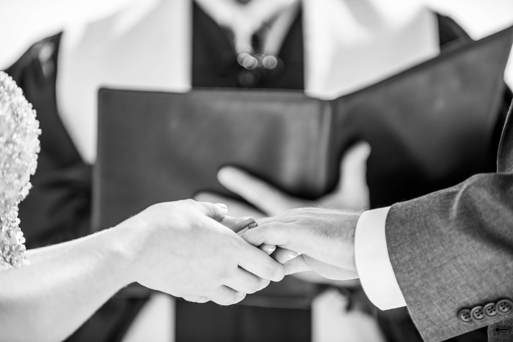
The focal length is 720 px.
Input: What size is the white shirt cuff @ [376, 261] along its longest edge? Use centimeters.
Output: 9 cm.
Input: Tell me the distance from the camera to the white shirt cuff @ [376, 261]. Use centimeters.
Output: 63 cm.
